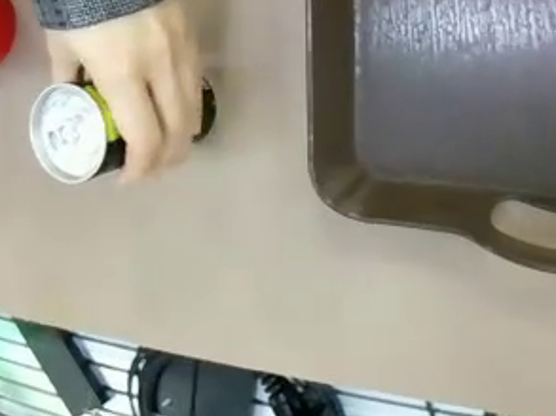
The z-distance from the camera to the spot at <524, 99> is 0.348 m.
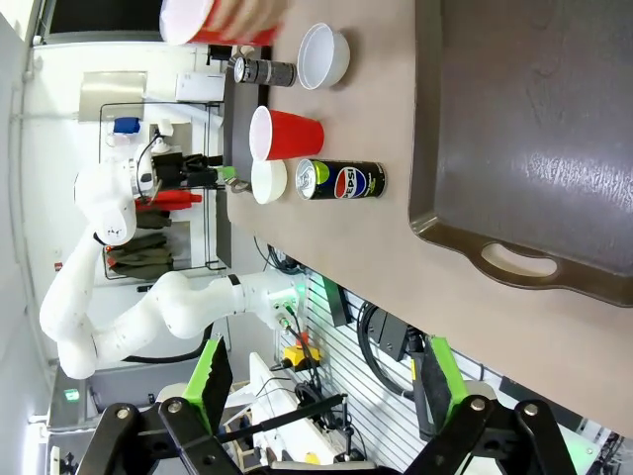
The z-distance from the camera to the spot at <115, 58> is 3.582 m.
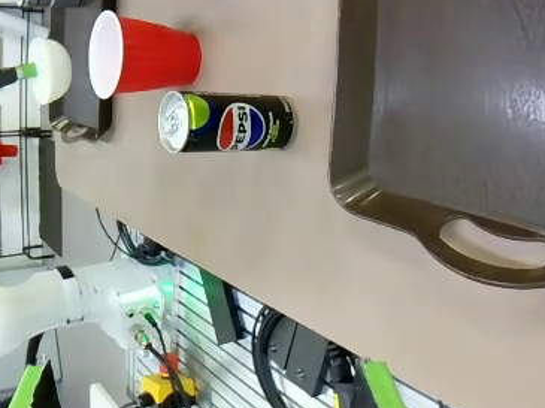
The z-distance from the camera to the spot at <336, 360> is 0.645 m.
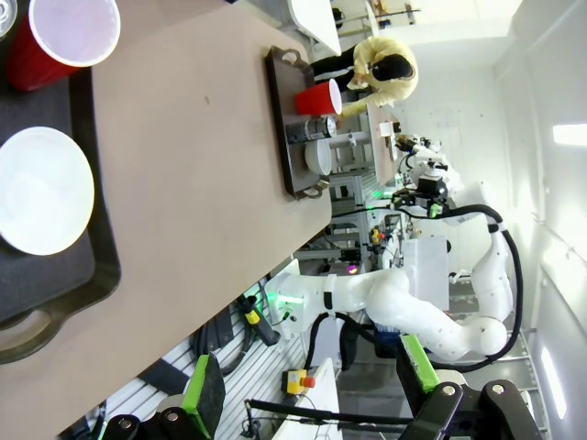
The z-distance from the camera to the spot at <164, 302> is 0.490 m.
